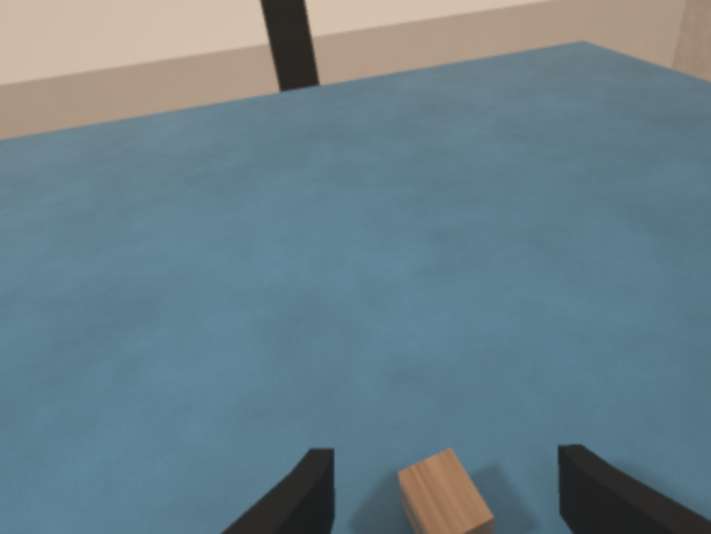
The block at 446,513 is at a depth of 13.0 cm.
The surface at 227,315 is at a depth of 24.1 cm.
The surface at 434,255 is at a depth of 25.8 cm.
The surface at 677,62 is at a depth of 198.3 cm.
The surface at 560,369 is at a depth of 18.6 cm.
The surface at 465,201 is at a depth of 29.9 cm.
